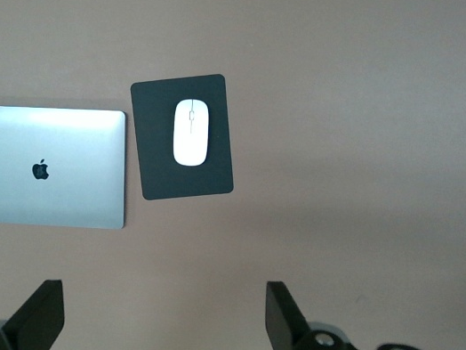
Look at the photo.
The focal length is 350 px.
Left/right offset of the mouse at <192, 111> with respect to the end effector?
0.020m right

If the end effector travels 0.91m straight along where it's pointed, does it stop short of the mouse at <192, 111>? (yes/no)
no

